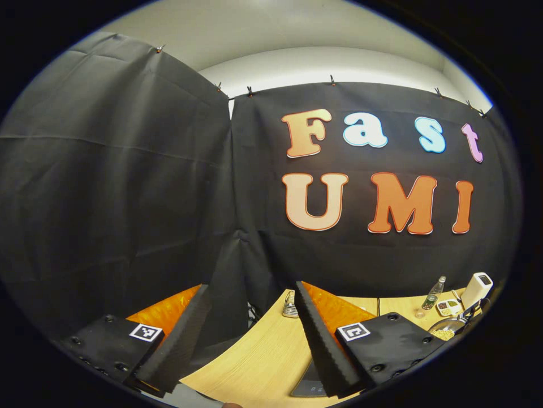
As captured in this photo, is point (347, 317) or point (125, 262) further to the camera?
point (125, 262)

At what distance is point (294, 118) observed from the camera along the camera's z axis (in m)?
0.92

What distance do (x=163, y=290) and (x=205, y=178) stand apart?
579 millimetres

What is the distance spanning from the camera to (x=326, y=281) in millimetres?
807

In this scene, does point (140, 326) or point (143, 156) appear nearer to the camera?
point (140, 326)

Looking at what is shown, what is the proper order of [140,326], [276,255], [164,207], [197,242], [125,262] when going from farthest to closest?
[276,255] → [197,242] → [164,207] → [125,262] → [140,326]

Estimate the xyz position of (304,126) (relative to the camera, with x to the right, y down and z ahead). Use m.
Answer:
(0.190, -0.475, 0.896)

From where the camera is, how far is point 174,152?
611 mm

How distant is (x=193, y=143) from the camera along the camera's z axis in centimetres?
71.2

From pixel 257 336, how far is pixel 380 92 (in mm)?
1432

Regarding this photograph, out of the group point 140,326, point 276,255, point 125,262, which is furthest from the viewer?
point 276,255

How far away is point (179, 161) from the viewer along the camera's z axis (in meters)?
0.64

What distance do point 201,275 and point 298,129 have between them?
3.181 ft

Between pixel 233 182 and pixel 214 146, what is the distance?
0.26 metres

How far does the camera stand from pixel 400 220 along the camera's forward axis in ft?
2.23

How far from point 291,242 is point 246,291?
500mm

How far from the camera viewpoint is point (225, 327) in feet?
2.65

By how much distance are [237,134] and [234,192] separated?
0.41 metres

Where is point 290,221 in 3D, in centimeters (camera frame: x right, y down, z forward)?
(9.7, 10.2, 90.8)

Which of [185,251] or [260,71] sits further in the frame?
[260,71]

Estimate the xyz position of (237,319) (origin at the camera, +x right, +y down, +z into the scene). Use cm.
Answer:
(-18.9, 82.9, 91.7)

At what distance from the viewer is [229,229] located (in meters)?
0.94

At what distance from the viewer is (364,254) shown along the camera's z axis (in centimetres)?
74.4
